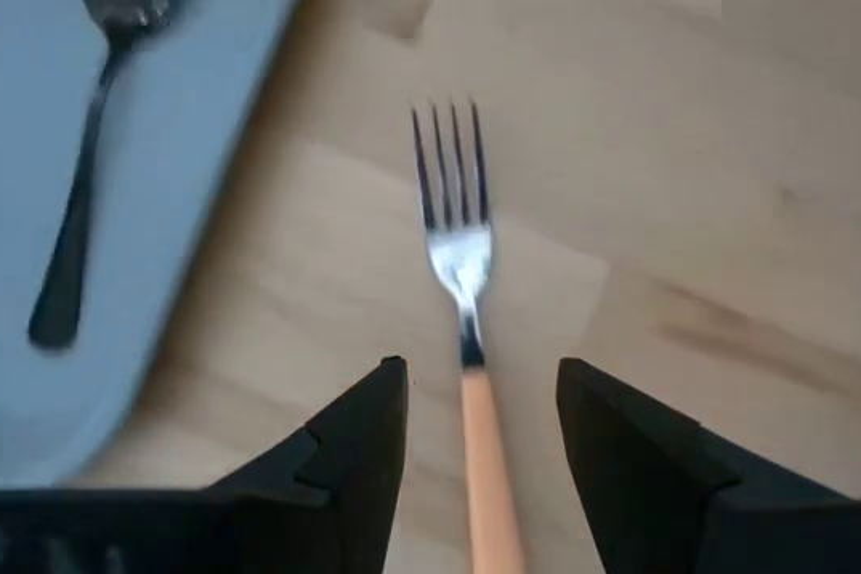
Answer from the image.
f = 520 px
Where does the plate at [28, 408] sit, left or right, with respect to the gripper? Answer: Left.
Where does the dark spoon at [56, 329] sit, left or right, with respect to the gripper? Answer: Left.
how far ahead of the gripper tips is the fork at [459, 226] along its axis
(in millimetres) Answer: 88 millimetres.
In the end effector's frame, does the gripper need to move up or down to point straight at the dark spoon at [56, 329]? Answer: Down.
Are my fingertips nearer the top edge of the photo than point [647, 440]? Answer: Yes.
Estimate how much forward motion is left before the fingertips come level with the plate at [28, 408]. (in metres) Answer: 0.071 metres.
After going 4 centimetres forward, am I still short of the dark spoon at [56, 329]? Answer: Yes.
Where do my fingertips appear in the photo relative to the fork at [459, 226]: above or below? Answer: Below.
